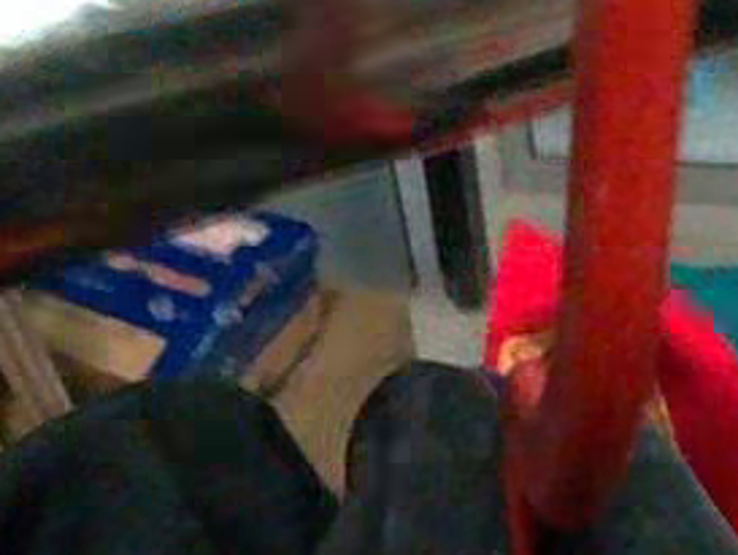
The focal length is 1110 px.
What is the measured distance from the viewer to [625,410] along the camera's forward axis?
2.42 inches

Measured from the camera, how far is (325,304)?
123.3cm

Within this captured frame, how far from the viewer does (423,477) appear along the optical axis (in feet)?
0.229

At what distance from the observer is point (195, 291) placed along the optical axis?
99.5 cm

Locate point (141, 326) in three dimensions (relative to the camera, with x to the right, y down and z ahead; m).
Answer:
(-0.194, 0.042, 0.956)

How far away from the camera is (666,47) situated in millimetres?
58

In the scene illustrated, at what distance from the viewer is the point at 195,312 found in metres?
0.973

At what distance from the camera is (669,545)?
0.210ft

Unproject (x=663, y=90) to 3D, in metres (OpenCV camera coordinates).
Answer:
(0.016, -0.010, 0.058)

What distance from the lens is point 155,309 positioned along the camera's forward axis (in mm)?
972
